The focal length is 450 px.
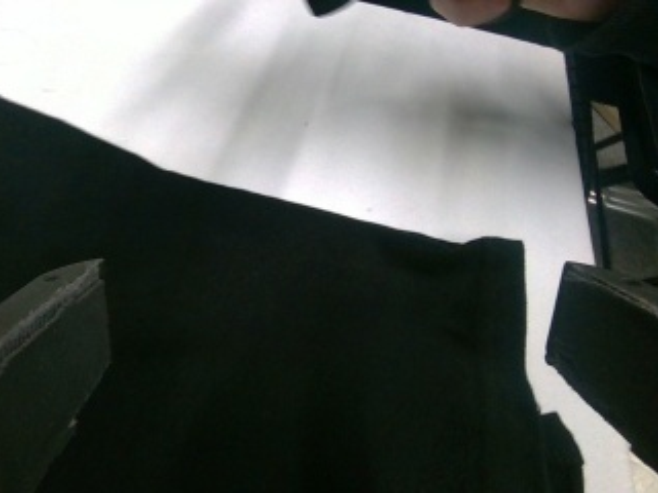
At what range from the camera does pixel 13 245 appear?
18.3 cm

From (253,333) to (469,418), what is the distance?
0.291ft

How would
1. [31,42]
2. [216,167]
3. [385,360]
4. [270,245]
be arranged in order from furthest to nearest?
1. [31,42]
2. [216,167]
3. [270,245]
4. [385,360]

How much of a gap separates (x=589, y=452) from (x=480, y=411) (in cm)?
5.1

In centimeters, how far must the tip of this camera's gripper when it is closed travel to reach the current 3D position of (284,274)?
8.8

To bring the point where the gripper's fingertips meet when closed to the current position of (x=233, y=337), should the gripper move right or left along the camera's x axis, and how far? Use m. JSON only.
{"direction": "left", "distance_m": 0.038}

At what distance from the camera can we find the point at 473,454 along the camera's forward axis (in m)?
0.162

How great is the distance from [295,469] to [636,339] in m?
0.118

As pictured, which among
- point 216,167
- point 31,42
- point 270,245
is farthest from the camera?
point 31,42

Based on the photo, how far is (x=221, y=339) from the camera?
0.177 meters

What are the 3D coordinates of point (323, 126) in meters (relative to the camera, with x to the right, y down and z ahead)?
(-0.004, -0.072, 0.269)

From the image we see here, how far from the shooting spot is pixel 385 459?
0.530 ft

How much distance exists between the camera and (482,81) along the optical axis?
1.063 feet

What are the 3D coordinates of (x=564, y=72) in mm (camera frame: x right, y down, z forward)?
(175, -130, 349)

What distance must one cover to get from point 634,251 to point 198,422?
129.3cm

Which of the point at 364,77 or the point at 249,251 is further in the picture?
the point at 364,77

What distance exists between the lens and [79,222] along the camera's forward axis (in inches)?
7.71

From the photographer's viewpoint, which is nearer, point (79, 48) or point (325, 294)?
point (325, 294)

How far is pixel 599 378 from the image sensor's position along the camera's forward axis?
85 millimetres

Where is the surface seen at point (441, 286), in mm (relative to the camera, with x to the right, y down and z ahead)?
(51, 19, 212)

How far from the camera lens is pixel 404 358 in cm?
18.6

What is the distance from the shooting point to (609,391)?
83 millimetres

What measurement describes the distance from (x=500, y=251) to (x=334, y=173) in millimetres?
95

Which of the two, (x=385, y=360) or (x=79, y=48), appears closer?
(x=385, y=360)

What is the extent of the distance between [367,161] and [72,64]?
0.189 meters

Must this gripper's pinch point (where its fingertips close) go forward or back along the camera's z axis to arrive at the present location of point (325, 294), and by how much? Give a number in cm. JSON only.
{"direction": "forward", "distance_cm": 8.4}

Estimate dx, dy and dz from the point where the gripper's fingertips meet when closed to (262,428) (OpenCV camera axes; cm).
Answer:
(-2.4, 5.9, 4.6)
